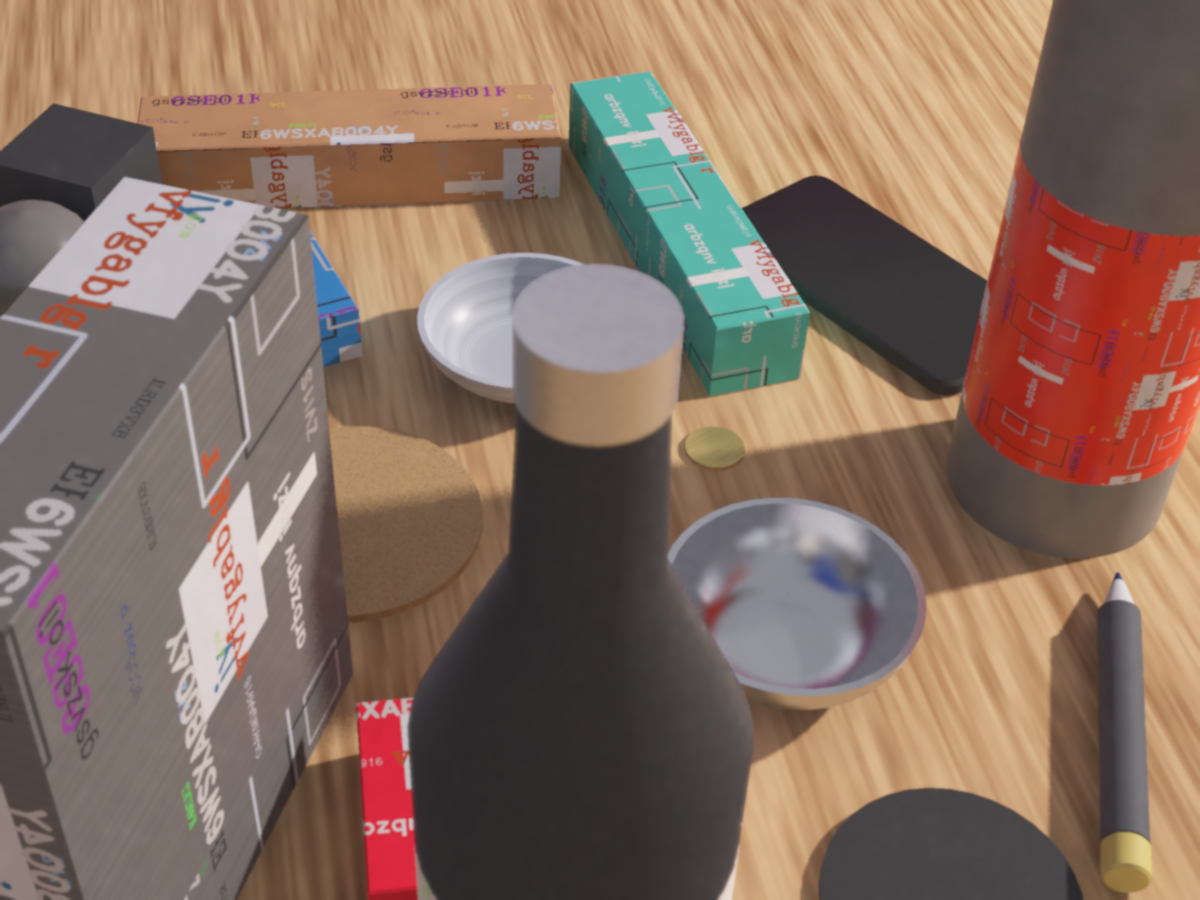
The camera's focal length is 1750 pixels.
**Which object, the box at pixel (x=687, y=233) or the marker at pixel (x=1122, y=744), has more distance to the camera?**
The box.

**Am I right that the phone at pixel (x=874, y=278) is closer to the camera than the bowl at pixel (x=802, y=599), or not? Return a boolean.**
False

**Depth check: which is nearer the camera, the surface at (x=1146, y=856) or the surface at (x=394, y=271)?**
The surface at (x=1146, y=856).

**For my depth test, please say which of the surface at (x=864, y=636) and the surface at (x=240, y=254) is the farther object.**
The surface at (x=864, y=636).

**How far is the box at pixel (x=687, y=233) located from the phone at pixel (x=874, y=278)? I need it in centimeters.**
About 9 cm.

